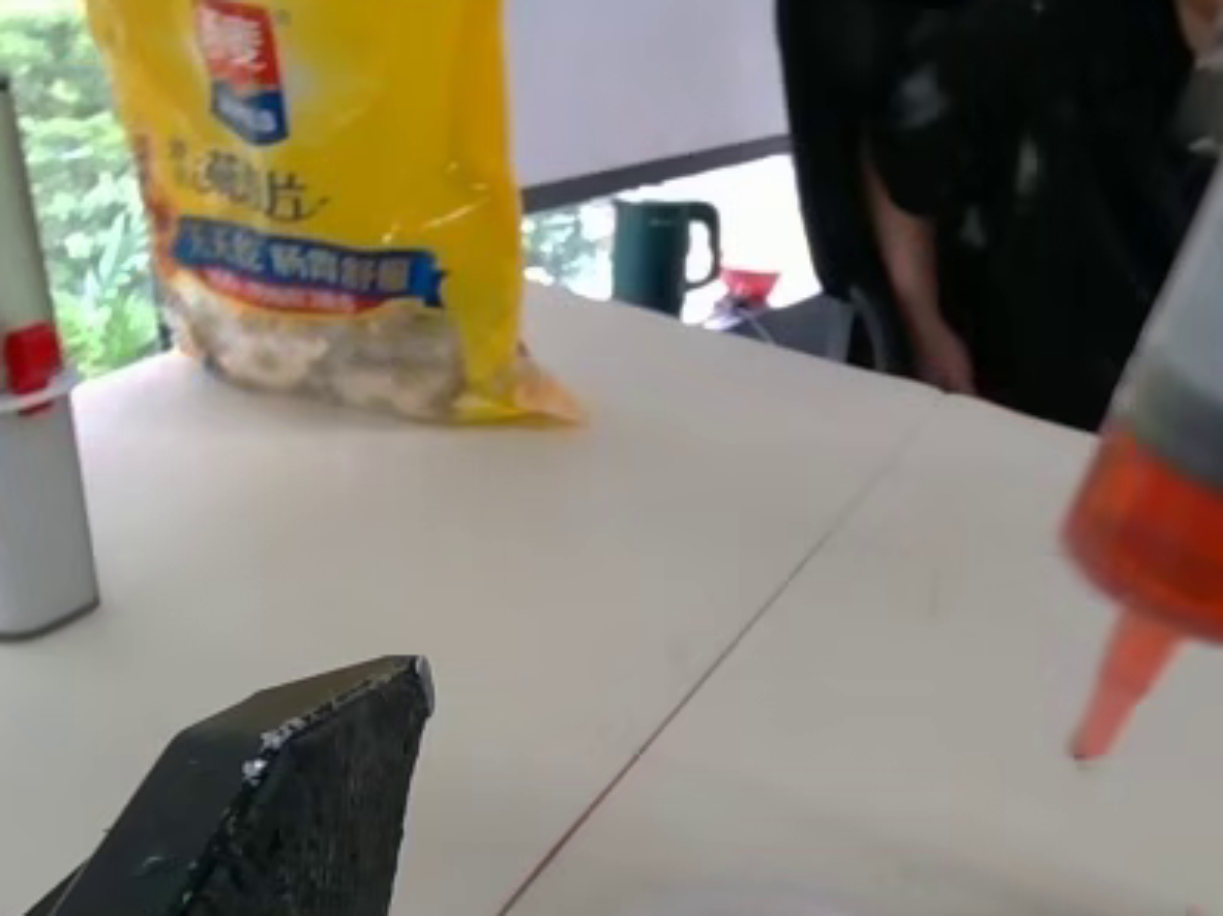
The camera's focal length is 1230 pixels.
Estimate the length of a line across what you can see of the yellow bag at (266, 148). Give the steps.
Actual size ≈ 17.8 cm
Edge pixels: (137, 167), (502, 114)
Size in the image = √((502 − 137)² + (167 − 114)²) = 369 px
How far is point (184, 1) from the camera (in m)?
0.527
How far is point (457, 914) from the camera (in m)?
0.361
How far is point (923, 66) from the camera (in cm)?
105.8
